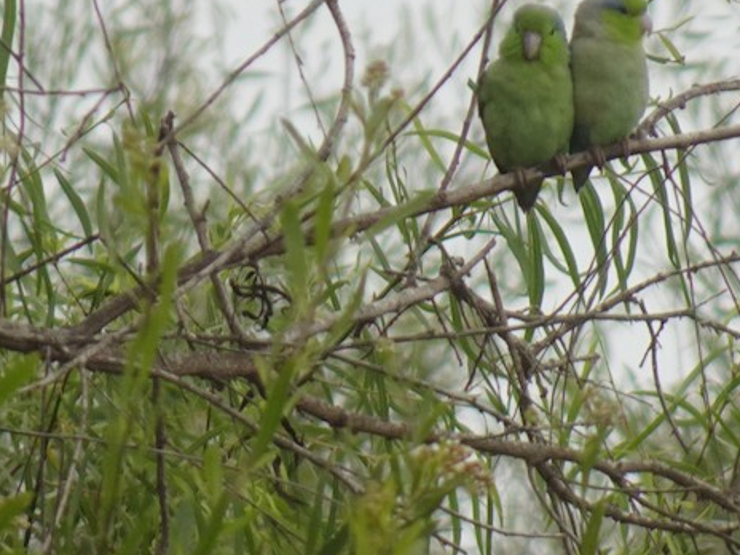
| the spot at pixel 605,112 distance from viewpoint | 1.49 m |
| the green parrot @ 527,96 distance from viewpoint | 1.46 m |
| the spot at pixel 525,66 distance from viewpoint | 1.47 m |
